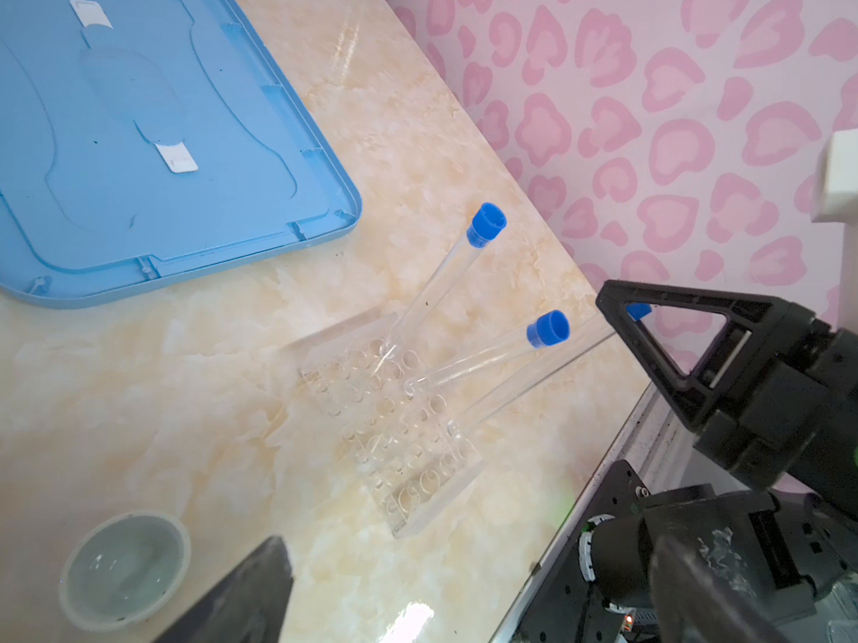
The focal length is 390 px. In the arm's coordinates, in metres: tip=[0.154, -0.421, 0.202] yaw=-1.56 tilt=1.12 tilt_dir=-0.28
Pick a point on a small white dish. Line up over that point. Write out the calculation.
Small white dish: pixel (124, 568)
Going straight down, the gripper lands at: (294, 591)
Gap right in the image ≈ -0.083 m
Gap up in the image ≈ 0.008 m
Image right, in the arm's axes = (cos(yaw), sin(yaw)) = (cos(-1.56), sin(-1.56)) = (0.011, -1.000)
Image up, in the arm's axes = (-sin(yaw), cos(yaw)) = (1.000, 0.011)
Move = gap right · image right + gap up · image up = -0.083 · (0.011, -1.000) + 0.008 · (1.000, 0.011) = (0.007, 0.083) m
New position = tip + move = (0.154, -0.421) + (0.007, 0.083) = (0.161, -0.338) m
Length of the move = √(0.007² + 0.083²) = 0.083 m
Already lined up (within 0.02 m)? 0.083 ≥ 0.02, so no
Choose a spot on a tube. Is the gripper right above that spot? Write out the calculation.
Tube: pixel (549, 329)
Going straight down, the gripper lands at: (294, 591)
Gap right in the image ≈ 0.069 m
Gap up in the image ≈ 0.102 m
Image right, in the arm's axes = (cos(yaw), sin(yaw)) = (cos(-1.56), sin(-1.56)) = (0.011, -1.000)
Image up, in the arm's axes = (-sin(yaw), cos(yaw)) = (1.000, 0.011)
Move = gap right · image right + gap up · image up = 0.069 · (0.011, -1.000) + 0.102 · (1.000, 0.011) = (0.103, -0.068) m
New position = tip + move = (0.154, -0.421) + (0.103, -0.068) = (0.257, -0.489) m
Length of the move = √(0.103² + (-0.068)²) = 0.123 m
Lined up (within 0.02 m)? 0.123 ≥ 0.02, so no
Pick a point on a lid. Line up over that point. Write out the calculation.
Lid: pixel (127, 161)
Going straight down, the gripper lands at: (294, 591)
Gap right in the image ≈ -0.169 m
Gap up in the image ≈ 0.246 m
Image right, in the arm's axes = (cos(yaw), sin(yaw)) = (cos(-1.56), sin(-1.56)) = (0.011, -1.000)
Image up, in the arm's axes = (-sin(yaw), cos(yaw)) = (1.000, 0.011)
Move = gap right · image right + gap up · image up = -0.169 · (0.011, -1.000) + 0.246 · (1.000, 0.011) = (0.244, 0.172) m
New position = tip + move = (0.154, -0.421) + (0.244, 0.172) = (0.398, -0.249) m
Length of the move = √(0.244² + 0.172²) = 0.299 m
Already lined up (within 0.02 m)? 0.299 ≥ 0.02, so no
